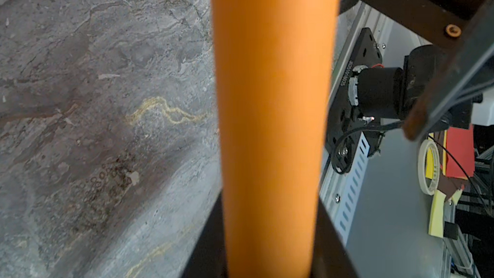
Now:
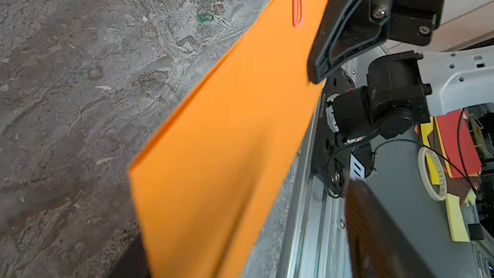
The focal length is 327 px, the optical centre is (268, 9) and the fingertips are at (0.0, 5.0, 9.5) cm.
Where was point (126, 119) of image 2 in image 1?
[141, 34]
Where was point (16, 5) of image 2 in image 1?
out of view
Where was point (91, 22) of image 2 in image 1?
out of view
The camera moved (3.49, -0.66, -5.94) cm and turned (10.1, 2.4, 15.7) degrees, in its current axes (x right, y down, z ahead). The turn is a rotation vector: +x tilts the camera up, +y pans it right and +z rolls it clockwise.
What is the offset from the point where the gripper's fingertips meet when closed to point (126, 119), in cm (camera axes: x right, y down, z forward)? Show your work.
In image 1: (141, 34)
Lens distortion: small
Corrected for the turn = (141, 34) rotated by (-10.1, -2.4, -15.7) degrees = (140, 132)
Parallax in x = 140 - 126 = 14 px
Pixels from centre = 140 - 268 = -128 px
Depth = (focal length * move right - pixels from centre * move ahead) / parallax = (327 * 3.49 - (-128) * (-5.94)) / 14 = (1141.23 - 760.32) / 14 = 380.91 / 14 = 27.2 cm
Right of the camera: about -11.7 cm
Down from the camera: about 8.5 cm
From the fingertips = (right, down, depth) - fingertips = (-11.7, 8.5, 27.2) - (0.0, 5.0, 9.5) = (-11.7, 3.5, 17.7) cm
If I closed now, would that point be between the fingertips? no
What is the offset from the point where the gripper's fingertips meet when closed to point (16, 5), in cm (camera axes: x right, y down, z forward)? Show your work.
In image 1: out of view, so can't triangulate
Estimated depth: about 25.4 cm
Right of the camera = (x - centre x) * depth / focal length = (16 - 268) * 25.4 / 327 = -19.6 cm
Down from the camera = (y - centre y) * depth / focal length = (5 - 9) * 25.4 / 327 = -0.3 cm
From the fingertips = (right, down, depth) - fingertips = (-19.6, -0.3, 25.4) - (0.0, 5.0, 9.5) = (-19.6, -5.3, 15.9) cm
If I closed now, would that point be between the fingertips? no
